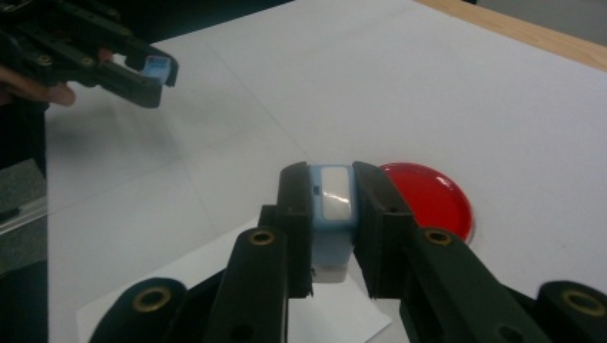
(1) How far is point 229,79 away from the boxy blue-and-white stamp located at 332,207?
Solution: Estimated: 29.9 centimetres.
(2) How far is point 161,45 away from point 65,225?
Solution: Estimated: 28.8 centimetres.
(3) How far is point 567,220 away from point 83,237?
Solution: Estimated: 33.1 centimetres.
(4) How far is point 269,117 away from point 381,235?
Solution: Estimated: 23.8 centimetres.
(5) Does point 229,79 fall at a range of less than 70 centimetres from the camera? True or false?
Solution: True.
(6) Is point 269,117 less than 20 centimetres out from the lens? True or false?
Solution: False.
(7) Which is closer to where the photo was taken from, point 381,235 or point 65,225?
Solution: Point 381,235 is the nearer one.
(8) Please tell me the depth of the boxy blue-and-white stamp located at 332,207 as seen from the camera.
Solution: Somewhere near 9.0 centimetres.
